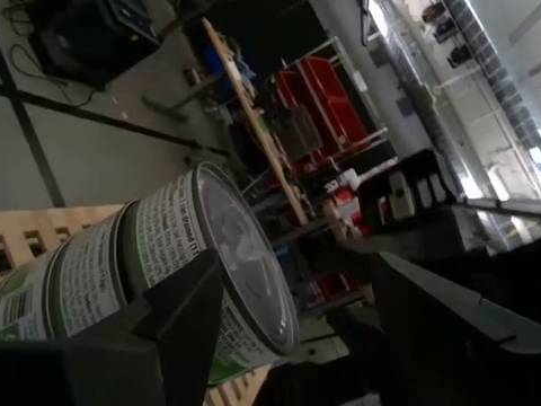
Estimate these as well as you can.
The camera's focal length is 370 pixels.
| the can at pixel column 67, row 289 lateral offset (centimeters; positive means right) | -8.0 |
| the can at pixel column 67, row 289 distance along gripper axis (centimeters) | 1.2 |
